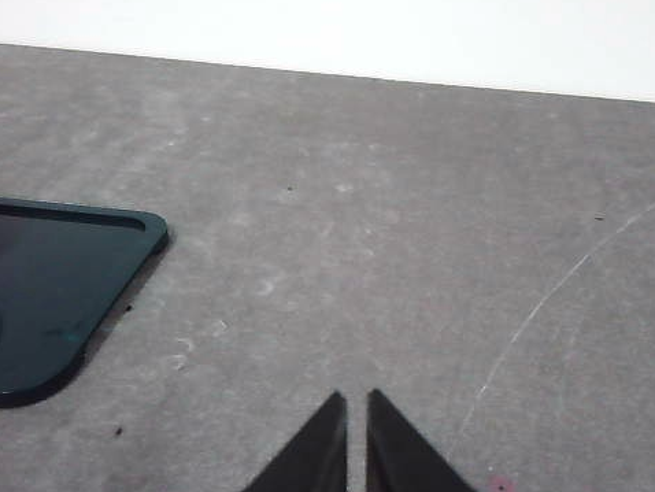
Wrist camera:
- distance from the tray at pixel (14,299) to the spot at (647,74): 64.1 cm
